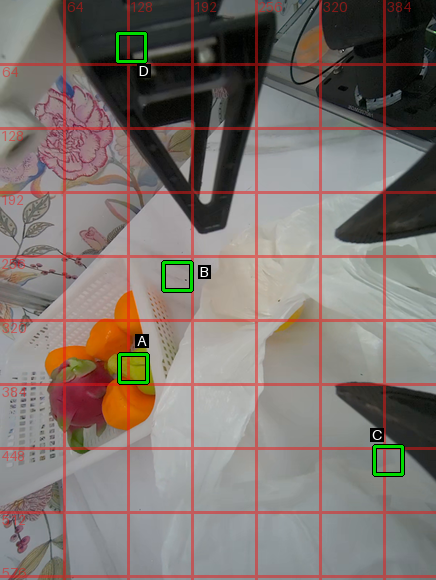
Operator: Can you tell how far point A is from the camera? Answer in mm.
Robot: 313 millimeters.
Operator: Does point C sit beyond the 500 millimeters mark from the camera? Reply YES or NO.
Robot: NO
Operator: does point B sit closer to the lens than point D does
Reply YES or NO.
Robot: NO
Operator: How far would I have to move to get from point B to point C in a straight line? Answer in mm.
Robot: approx 357 millimeters
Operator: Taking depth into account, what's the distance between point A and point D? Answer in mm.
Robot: They're about 300 millimeters apart.
